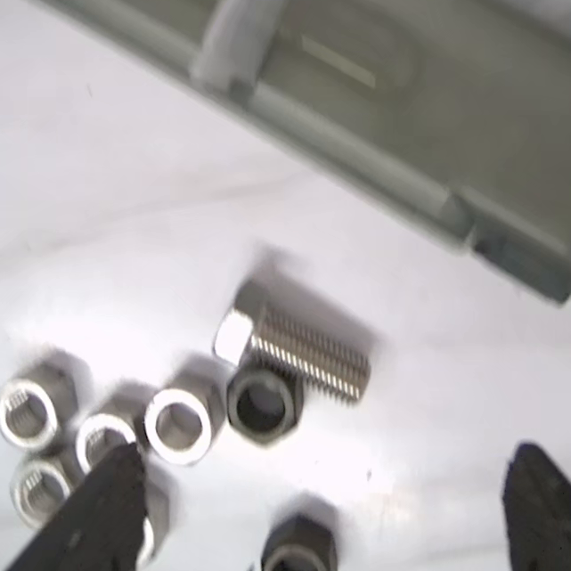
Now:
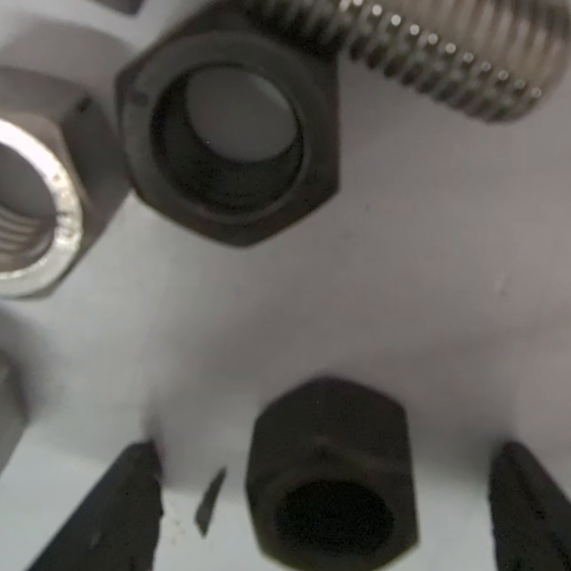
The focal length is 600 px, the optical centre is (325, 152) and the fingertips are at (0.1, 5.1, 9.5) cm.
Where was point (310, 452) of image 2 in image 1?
[285, 541]
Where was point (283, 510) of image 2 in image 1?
out of view
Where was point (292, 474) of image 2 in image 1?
[278, 554]
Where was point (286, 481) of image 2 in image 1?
[275, 558]
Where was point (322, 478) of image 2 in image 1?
[290, 555]
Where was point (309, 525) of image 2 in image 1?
out of view
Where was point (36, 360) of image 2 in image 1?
[176, 500]
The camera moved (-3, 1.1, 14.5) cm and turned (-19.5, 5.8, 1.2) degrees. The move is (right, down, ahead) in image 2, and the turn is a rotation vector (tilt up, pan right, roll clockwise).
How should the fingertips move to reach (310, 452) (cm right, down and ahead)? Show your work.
Same point in image 1: (285, 541)
Lens distortion: small, but non-square pixels can throw off triangulation
Depth by eye ≈ 8.0 cm
Right of the camera ≈ -0.2 cm
Down from the camera ≈ 3.7 cm
From the fingertips = (right, down, depth) − fingertips = (-0.2, 3.7, 8.0) − (0.1, 5.1, 9.5) = (-0.3, -1.4, -1.5) cm
Would closing now pinch that exact spot? no
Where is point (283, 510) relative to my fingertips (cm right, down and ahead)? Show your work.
Same point in image 1: out of view, so can't triangulate
Depth by eye ≈ 8.5 cm
Right of the camera ≈ -0.6 cm
Down from the camera ≈ 4.8 cm
From the fingertips = (right, down, depth) − fingertips = (-0.6, 4.8, 8.5) − (0.1, 5.1, 9.5) = (-0.7, -0.3, -1.0) cm
Would closing now pinch that exact spot? yes
